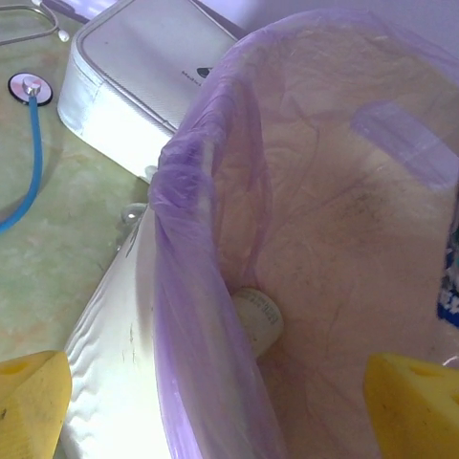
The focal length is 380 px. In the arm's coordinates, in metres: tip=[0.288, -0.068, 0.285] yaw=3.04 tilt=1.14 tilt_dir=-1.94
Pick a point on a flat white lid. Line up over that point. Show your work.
Flat white lid: pixel (156, 67)
Spot straight below the gripper: (107, 394)
Error right in the picture ≈ 0.018 m
Error up in the picture ≈ 0.340 m
Picture right, in the arm's axes = (cos(yaw), sin(yaw)) = (cos(3.04), sin(3.04)) = (-0.995, 0.101)
Picture up, in the arm's axes = (-sin(yaw), cos(yaw)) = (-0.101, -0.995)
Move = error right × picture right + error up × picture up = 0.018 × (-0.995, 0.101) + 0.340 × (-0.101, -0.995) = (-0.052, -0.336) m
Target = tip + move = (0.288, -0.068) + (-0.052, -0.336) = (0.236, -0.404) m
Length of the move = √((-0.052)² + (-0.336)²) = 0.340 m
Lined up before moving (within 0.02 m)? 0.340 ≥ 0.02, so no
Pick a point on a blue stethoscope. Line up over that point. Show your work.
Blue stethoscope: pixel (32, 91)
Spot straight below the gripper: (107, 394)
Error right in the picture ≈ -0.095 m
Error up in the picture ≈ 0.322 m
Picture right, in the arm's axes = (cos(yaw), sin(yaw)) = (cos(3.04), sin(3.04)) = (-0.995, 0.101)
Picture up, in the arm's axes = (-sin(yaw), cos(yaw)) = (-0.101, -0.995)
Move = error right × picture right + error up × picture up = -0.095 × (-0.995, 0.101) + 0.322 × (-0.101, -0.995) = (0.062, -0.330) m
Target = tip + move = (0.288, -0.068) + (0.062, -0.330) = (0.350, -0.398) m
Length of the move = √(0.062² + (-0.330)²) = 0.336 m
Lined up before moving (within 0.02 m)? 0.336 ≥ 0.02, so no
